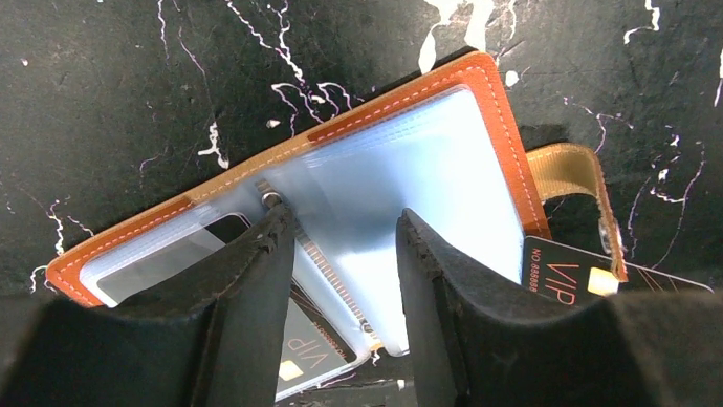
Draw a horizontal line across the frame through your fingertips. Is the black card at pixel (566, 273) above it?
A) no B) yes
A)
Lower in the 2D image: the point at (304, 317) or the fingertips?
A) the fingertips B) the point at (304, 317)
B)
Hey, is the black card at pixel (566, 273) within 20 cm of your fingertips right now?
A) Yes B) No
A)
